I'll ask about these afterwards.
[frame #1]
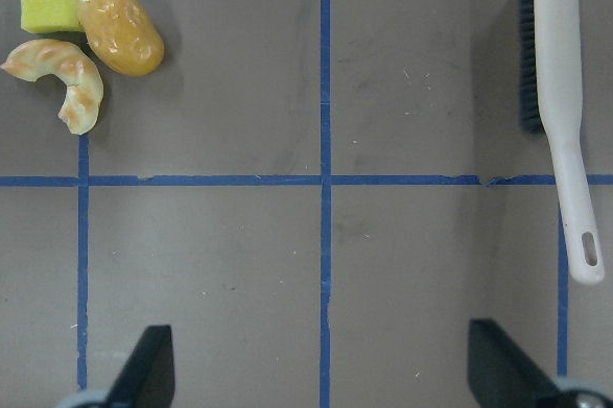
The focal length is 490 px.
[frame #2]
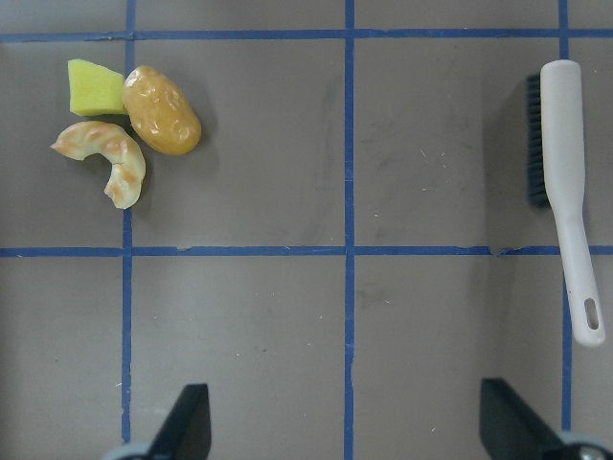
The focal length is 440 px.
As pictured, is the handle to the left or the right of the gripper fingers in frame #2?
right
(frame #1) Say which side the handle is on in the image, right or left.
right
